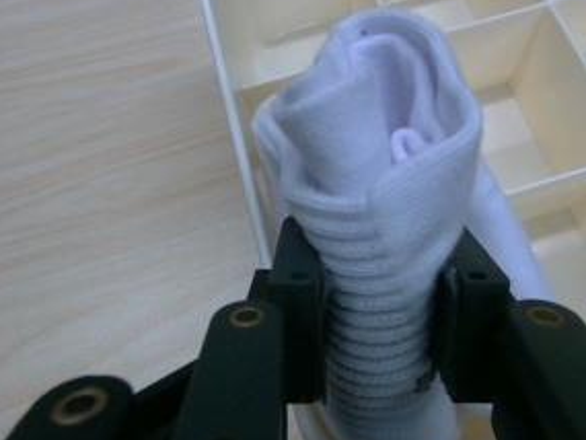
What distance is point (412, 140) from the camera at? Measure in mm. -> 89 millimeters from the camera.
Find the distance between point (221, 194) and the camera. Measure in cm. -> 20.1 centimeters from the camera.
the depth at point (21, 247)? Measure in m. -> 0.208 meters or so.
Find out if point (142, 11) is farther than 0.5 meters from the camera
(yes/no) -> no
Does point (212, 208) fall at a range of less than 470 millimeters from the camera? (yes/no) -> yes
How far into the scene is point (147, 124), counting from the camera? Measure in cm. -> Close to 21.7 centimeters.
